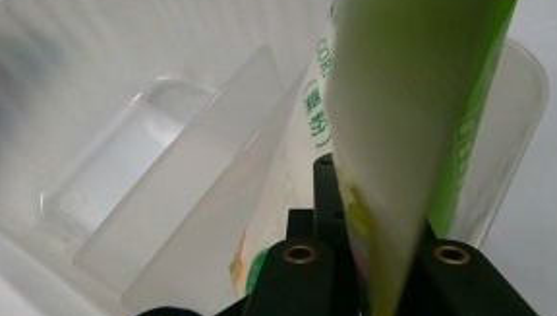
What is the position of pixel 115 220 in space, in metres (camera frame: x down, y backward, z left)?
(0.024, -0.165, 0.062)

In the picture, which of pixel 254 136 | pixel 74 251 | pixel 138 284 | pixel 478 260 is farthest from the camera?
pixel 74 251

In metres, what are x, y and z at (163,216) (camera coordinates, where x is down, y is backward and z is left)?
(0.024, -0.175, 0.046)

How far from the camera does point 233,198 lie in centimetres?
17.2

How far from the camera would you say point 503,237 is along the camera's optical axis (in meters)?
0.187

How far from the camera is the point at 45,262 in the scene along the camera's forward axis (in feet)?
0.759

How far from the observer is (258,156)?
0.174m

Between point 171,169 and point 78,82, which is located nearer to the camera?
point 171,169

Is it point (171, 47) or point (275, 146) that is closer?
point (275, 146)

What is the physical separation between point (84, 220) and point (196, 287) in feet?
0.334

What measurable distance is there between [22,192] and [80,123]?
50 mm

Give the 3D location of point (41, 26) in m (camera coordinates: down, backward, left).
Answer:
(-0.066, -0.225, 0.119)

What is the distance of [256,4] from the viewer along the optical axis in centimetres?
19.3

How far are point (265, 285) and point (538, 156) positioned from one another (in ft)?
0.648

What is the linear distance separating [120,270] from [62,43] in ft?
0.448

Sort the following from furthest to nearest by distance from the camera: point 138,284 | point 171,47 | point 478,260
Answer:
point 171,47
point 138,284
point 478,260

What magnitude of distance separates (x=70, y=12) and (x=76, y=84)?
0.129 feet

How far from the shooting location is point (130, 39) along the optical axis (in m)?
0.262

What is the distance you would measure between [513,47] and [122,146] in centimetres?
22.2

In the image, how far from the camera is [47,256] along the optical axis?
0.759 ft

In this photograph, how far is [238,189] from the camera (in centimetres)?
17.2

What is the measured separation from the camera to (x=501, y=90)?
13.5 centimetres

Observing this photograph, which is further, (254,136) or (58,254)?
(58,254)
